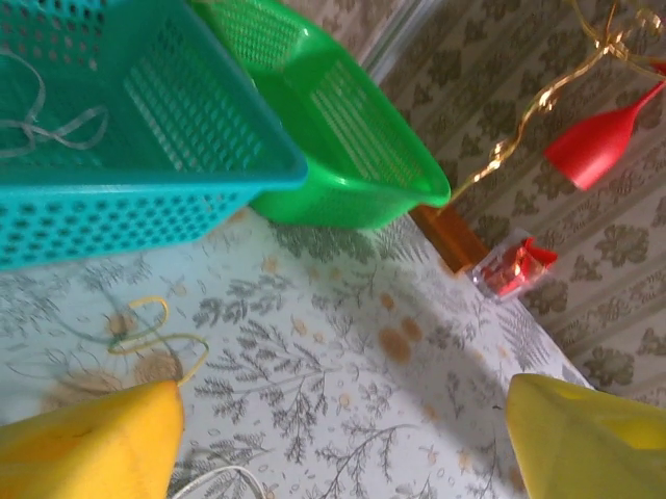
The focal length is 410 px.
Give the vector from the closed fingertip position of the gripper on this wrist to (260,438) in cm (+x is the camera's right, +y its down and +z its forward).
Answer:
(-5.0, 8.4, 16.0)

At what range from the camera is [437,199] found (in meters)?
0.44

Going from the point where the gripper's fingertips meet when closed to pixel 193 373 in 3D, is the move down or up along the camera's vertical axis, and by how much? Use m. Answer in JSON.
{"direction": "down", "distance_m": 0.044}

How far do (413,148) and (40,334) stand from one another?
43.5 cm

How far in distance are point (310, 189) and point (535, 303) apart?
0.52m

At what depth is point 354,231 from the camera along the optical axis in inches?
19.04

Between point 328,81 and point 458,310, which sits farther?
point 328,81

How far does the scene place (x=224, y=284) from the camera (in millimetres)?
315

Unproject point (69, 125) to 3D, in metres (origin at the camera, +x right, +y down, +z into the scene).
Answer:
(-0.213, -0.100, 0.320)

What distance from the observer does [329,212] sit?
0.41 meters

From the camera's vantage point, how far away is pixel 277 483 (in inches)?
9.47

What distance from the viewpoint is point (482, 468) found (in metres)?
0.35

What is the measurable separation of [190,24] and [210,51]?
0.04 m

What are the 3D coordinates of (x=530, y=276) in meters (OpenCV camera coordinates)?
(0.259, 0.035, 0.541)

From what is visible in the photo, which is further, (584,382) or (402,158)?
(584,382)

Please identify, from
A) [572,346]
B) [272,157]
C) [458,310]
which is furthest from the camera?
[572,346]

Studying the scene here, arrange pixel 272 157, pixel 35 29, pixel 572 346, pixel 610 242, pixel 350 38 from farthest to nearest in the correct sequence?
pixel 350 38
pixel 572 346
pixel 610 242
pixel 35 29
pixel 272 157

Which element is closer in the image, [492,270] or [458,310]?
[458,310]

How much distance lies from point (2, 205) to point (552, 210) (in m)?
0.70

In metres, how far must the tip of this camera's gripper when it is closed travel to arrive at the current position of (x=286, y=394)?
0.21

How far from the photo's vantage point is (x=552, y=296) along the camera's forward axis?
0.67 metres

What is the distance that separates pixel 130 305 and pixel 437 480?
0.26 meters

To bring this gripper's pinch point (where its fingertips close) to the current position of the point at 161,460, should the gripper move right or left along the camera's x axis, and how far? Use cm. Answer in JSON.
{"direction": "left", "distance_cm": 3.9}

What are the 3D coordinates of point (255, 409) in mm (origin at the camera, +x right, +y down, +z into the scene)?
(-53, 104, 264)

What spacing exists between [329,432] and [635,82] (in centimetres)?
63.6

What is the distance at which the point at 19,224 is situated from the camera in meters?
0.19

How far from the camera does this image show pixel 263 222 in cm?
39.4
